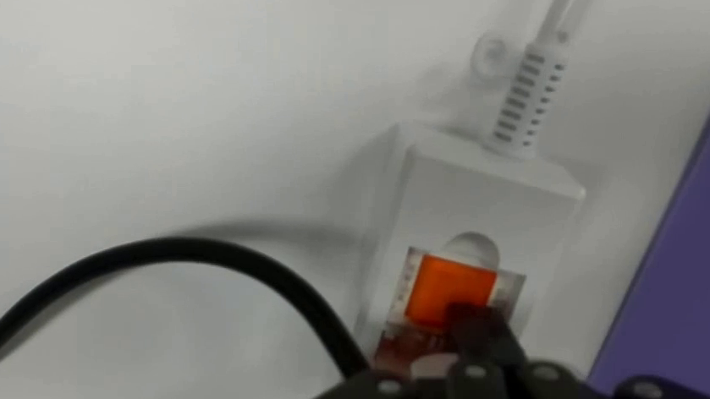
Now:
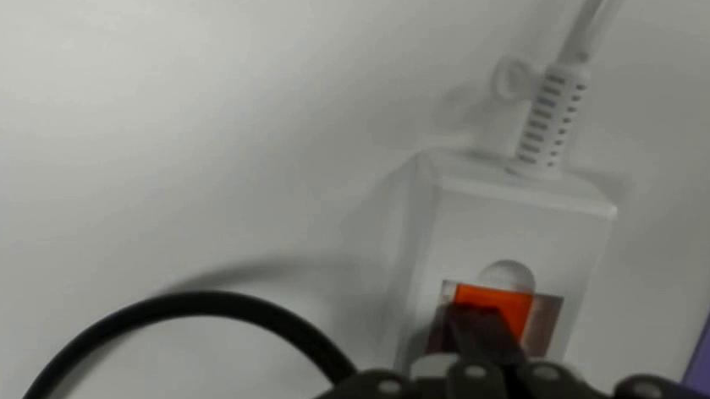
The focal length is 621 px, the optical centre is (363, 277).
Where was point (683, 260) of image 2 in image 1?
[603, 233]
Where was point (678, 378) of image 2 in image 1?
[591, 354]
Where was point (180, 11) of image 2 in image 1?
out of view
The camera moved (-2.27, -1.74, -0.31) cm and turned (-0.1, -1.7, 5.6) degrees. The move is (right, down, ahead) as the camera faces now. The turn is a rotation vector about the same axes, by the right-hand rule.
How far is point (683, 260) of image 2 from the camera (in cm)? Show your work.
Match in image 1: (603, 233)
Lens distortion: small
Without the rotation = (603, 233) rotated by (0.1, 1.7, -5.6) degrees = (619, 207)
Shift in x = 619 − 683 = -64 px
Pixels from centre = 619 − 363 = 256 px
Depth = (focal length × move right − pixels from centre × move ahead) / shift = (621 × (-2.27) − 256 × (-0.31)) / (-64) = (-1409.67 − (-79.36)) / (-64) = -1330.31 / (-64) = 20.8 cm
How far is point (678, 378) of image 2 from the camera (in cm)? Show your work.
Match in image 1: (591, 354)
Lens distortion: small
Without the rotation = (591, 354) rotated by (0.1, 1.7, -5.6) degrees = (619, 330)
Shift in x = 619 − 678 = -59 px
Pixels from centre = 619 − 363 = 256 px
Depth = (focal length × move right − pixels from centre × move ahead) / shift = (621 × (-2.27) − 256 × (-0.31)) / (-59) = (-1409.67 − (-79.36)) / (-59) = -1330.31 / (-59) = 22.5 cm
